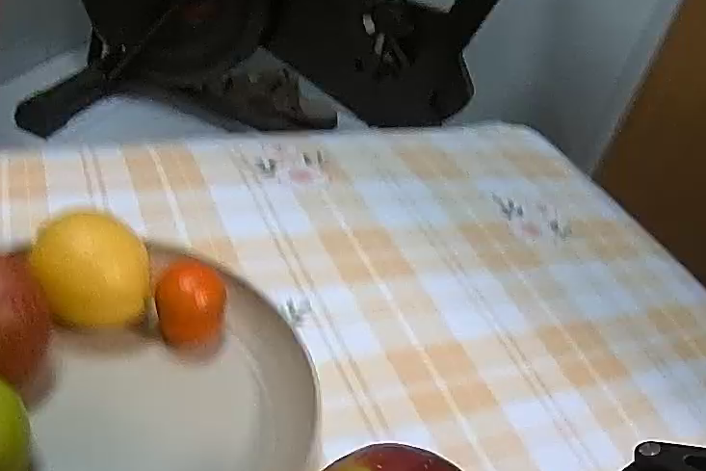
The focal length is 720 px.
If we cropped this photo down to only its left half, would the part of the plate at (147, 435) still be in it?
[A] yes
[B] no
A
If you cut the picture in two and binned the half without the orange at (190, 292), which half, left or right, did you bin?
[A] right
[B] left
A
